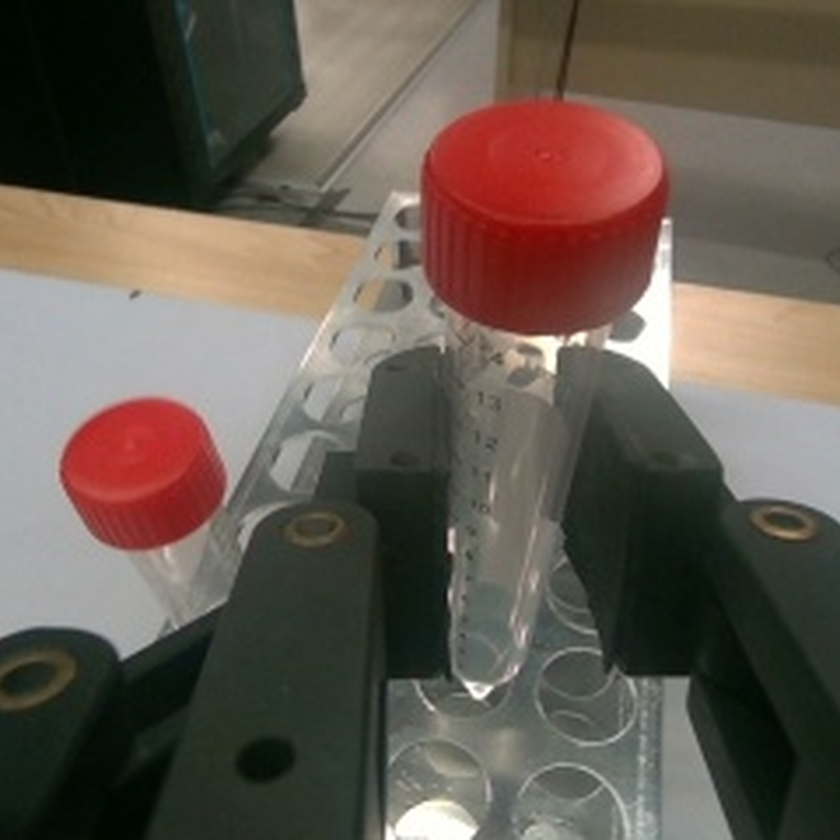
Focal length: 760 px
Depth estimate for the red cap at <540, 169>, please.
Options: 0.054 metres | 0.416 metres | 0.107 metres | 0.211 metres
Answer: 0.054 metres
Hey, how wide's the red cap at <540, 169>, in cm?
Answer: 1.7 centimetres
